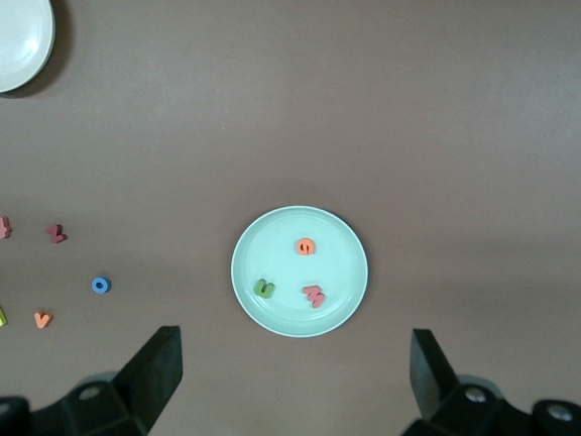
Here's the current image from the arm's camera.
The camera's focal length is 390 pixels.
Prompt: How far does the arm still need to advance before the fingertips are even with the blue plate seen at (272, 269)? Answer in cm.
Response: About 41.4 cm, forward only.

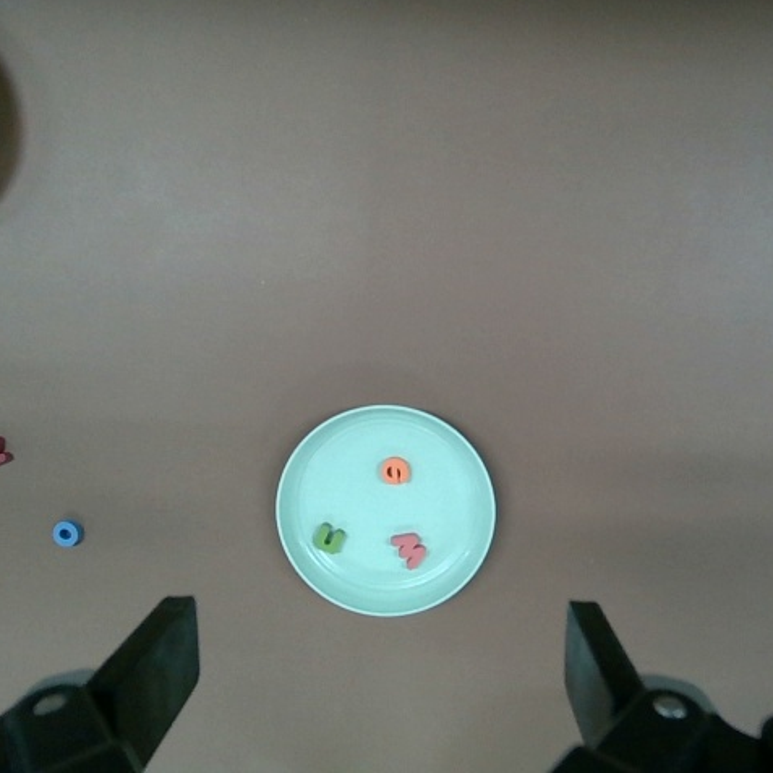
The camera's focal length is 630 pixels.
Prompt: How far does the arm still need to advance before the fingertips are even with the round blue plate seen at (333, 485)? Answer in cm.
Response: About 41.4 cm, forward only.

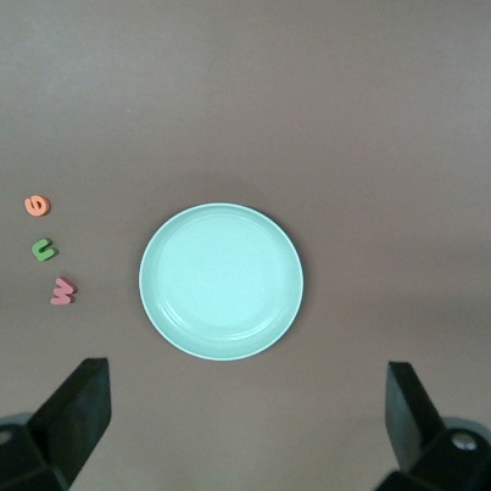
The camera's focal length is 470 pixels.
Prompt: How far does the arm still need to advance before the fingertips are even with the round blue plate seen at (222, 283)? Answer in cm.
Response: About 42.0 cm, forward only.

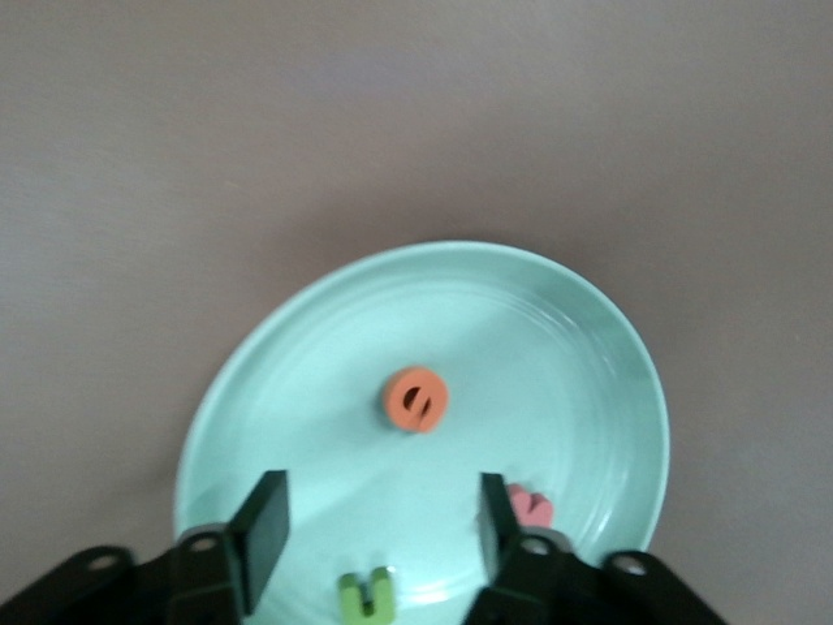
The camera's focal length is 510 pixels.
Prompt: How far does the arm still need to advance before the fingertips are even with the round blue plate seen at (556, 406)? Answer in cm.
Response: About 6.0 cm, forward only.

